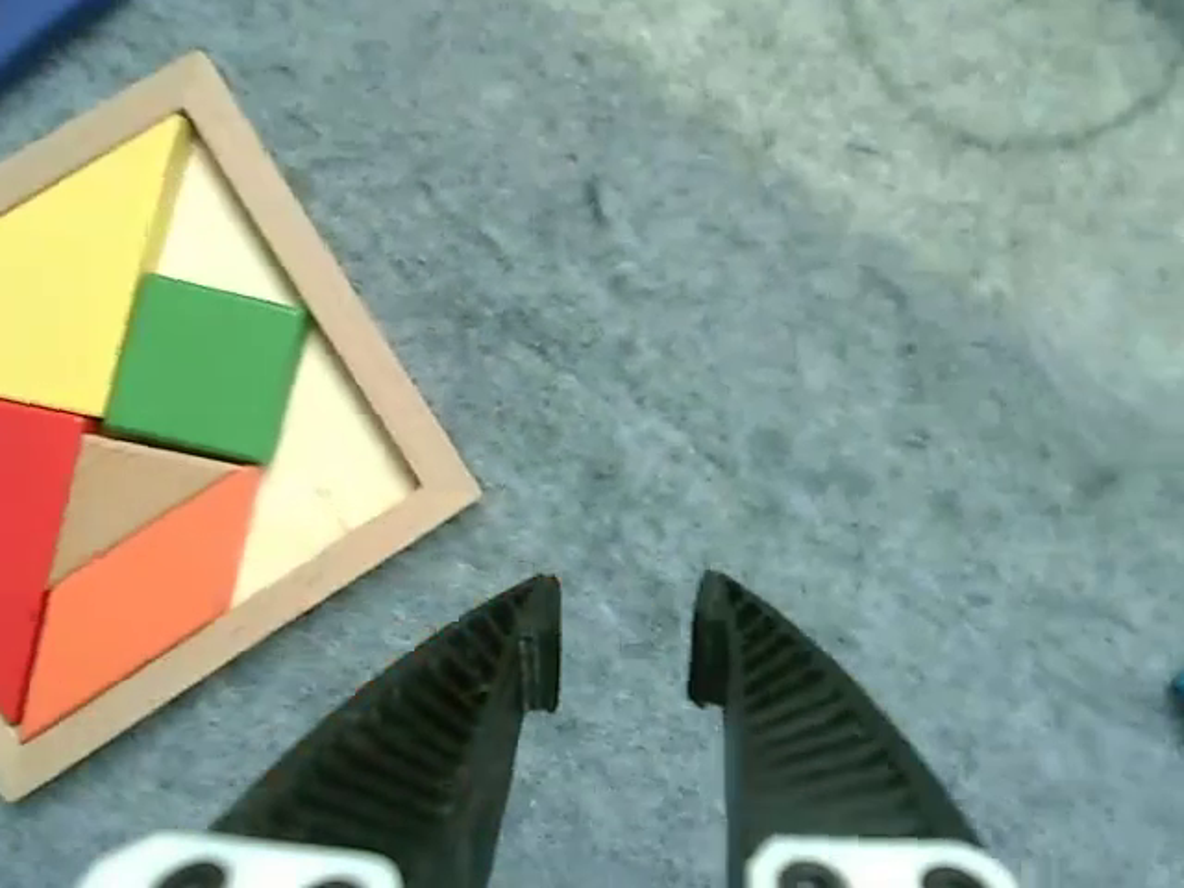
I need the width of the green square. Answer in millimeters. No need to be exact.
About 37 mm.
